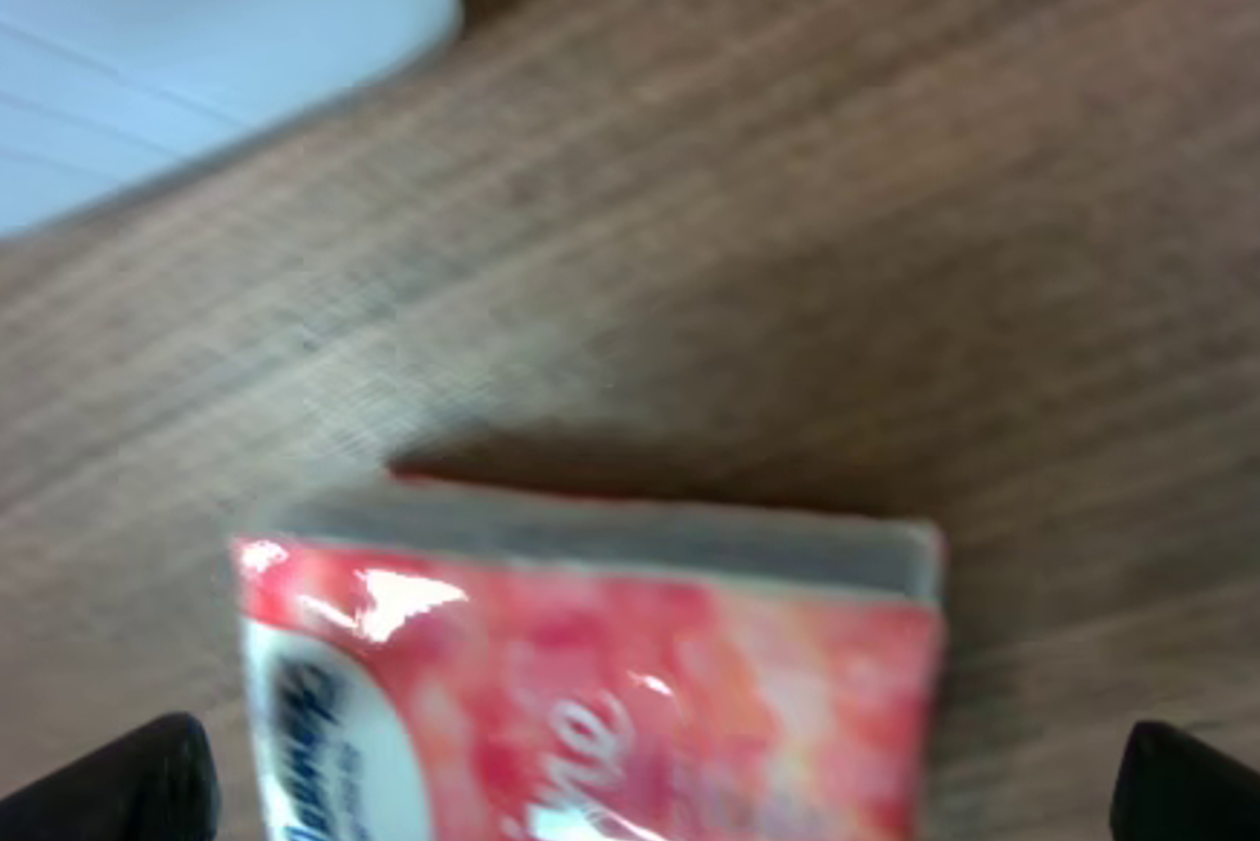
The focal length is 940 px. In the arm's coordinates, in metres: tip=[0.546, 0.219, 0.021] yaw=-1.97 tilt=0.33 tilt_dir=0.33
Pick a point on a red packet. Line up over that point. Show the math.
Red packet: pixel (593, 692)
Going straight down, the gripper lands at: (662, 763)
Offset right in the image ≈ -0.005 m
Offset up in the image ≈ 0.010 m
Image right, in the arm's axes = (cos(yaw), sin(yaw)) = (cos(-1.97), sin(-1.97)) = (-0.389, -0.921)
Image up, in the arm's axes = (-sin(yaw), cos(yaw)) = (0.921, -0.389)
Move = offset right × image right + offset up × image up = -0.005 × (-0.389, -0.921) + 0.010 × (0.921, -0.389) = (0.011, 0.001) m
New position = tip + move = (0.546, 0.219) + (0.011, 0.001) = (0.557, 0.220) m
Distance to move = √(0.011² + 0.001²) = 0.011 m
Lined up to begin with (within 0.02 m)? 0.011 < 0.02, so yes
